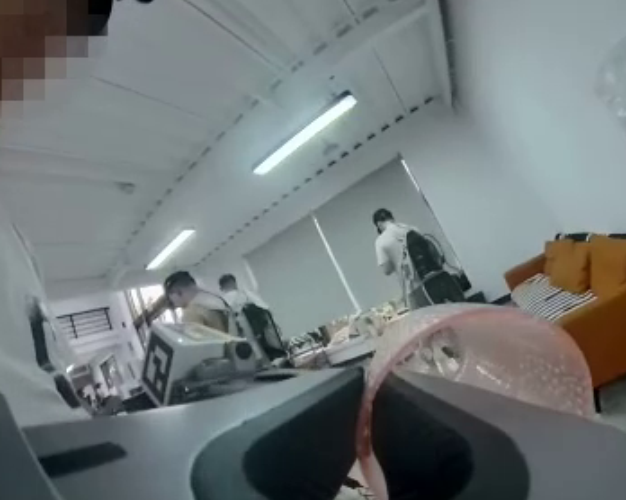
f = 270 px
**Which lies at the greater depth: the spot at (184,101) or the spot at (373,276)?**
the spot at (373,276)

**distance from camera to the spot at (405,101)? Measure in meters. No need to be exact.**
3.0 m

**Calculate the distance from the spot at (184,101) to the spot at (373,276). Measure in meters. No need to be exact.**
3.1 m

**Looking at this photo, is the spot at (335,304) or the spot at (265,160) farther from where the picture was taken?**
the spot at (335,304)

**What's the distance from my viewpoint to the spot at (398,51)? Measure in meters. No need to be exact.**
2.1 m

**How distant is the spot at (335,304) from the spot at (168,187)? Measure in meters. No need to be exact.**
2.7 m

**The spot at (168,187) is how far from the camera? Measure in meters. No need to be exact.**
2.8 m

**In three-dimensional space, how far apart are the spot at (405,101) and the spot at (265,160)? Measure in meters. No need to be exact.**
2.0 m

